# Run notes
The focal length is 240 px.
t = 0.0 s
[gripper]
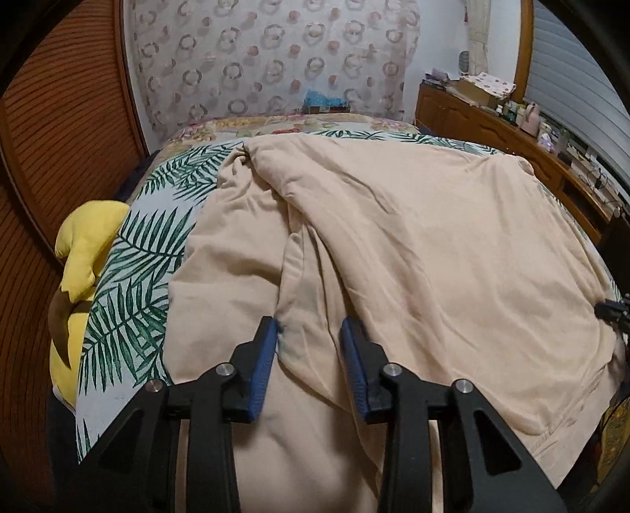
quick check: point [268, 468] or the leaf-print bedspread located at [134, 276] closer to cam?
Point [268, 468].
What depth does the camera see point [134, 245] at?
16.3 centimeters.
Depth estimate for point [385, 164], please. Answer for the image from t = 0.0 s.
22.7 centimeters.
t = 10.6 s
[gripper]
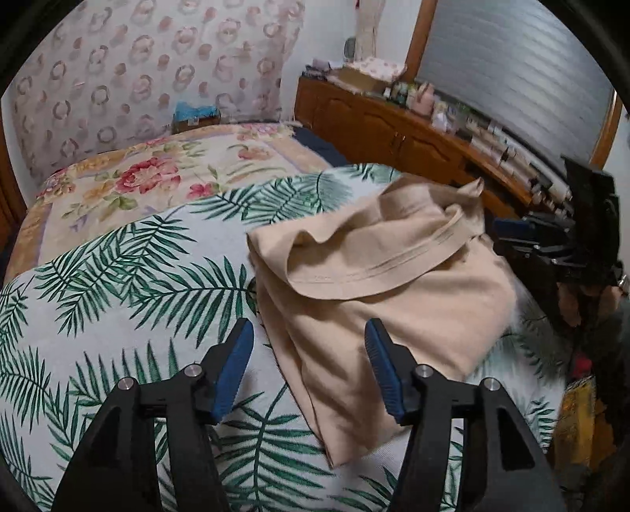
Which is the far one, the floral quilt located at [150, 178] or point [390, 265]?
The floral quilt located at [150, 178].
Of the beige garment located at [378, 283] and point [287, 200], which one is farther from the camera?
Point [287, 200].
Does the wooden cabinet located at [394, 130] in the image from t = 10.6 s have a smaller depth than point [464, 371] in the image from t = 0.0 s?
Nope.
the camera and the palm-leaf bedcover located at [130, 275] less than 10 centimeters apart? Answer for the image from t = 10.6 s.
Nope.
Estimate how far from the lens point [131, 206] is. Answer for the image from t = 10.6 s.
60.2 centimeters.
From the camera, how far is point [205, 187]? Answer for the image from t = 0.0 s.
21.0 centimeters.
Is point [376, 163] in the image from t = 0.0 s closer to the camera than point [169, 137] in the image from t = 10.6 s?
Yep.
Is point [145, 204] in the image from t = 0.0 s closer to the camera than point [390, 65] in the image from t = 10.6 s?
Yep.
